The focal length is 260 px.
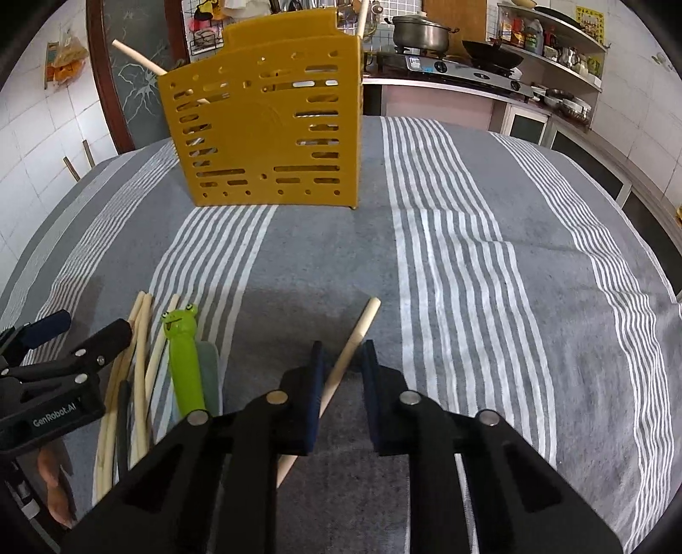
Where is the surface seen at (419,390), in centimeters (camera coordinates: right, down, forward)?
(3.6, 5.1, 11.1)

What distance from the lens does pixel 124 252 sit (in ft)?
0.578

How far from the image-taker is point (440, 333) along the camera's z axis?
0.422 feet

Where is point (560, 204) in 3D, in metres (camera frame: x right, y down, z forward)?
(0.240, -0.083, 0.205)

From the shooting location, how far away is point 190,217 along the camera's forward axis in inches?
7.87

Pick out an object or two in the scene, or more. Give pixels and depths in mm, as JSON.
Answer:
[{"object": "yellow holder", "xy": [273, 128], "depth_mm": 154}, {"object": "striped cloth", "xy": [490, 277], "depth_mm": 149}]

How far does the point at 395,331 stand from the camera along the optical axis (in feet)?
0.428

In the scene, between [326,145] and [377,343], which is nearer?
[377,343]

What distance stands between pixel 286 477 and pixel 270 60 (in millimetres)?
223

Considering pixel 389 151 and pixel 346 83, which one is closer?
pixel 346 83

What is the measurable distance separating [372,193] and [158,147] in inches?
15.63

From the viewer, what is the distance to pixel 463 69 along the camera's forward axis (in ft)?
2.306

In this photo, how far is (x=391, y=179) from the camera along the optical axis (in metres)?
0.224

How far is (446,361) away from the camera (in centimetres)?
11.9

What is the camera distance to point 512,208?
0.195 meters

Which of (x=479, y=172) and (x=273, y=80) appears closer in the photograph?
(x=273, y=80)

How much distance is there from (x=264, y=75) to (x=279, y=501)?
9.04 inches

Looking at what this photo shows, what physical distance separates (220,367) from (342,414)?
6.5cm
